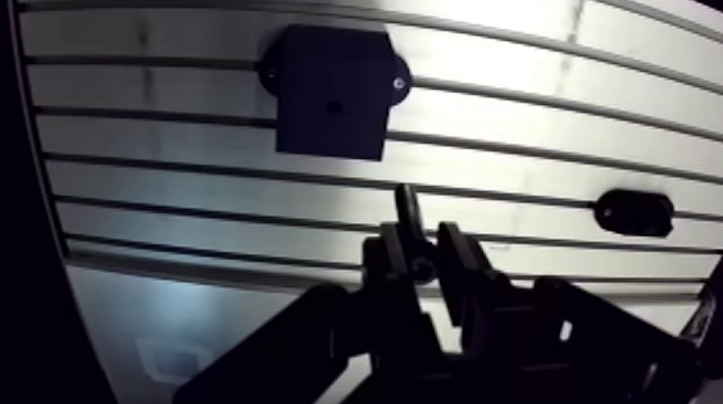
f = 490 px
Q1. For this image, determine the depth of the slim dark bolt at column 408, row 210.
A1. roughly 19.5 centimetres

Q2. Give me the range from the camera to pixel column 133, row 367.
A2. roughly 57.1 centimetres

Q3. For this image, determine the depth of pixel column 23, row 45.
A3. roughly 34.2 centimetres

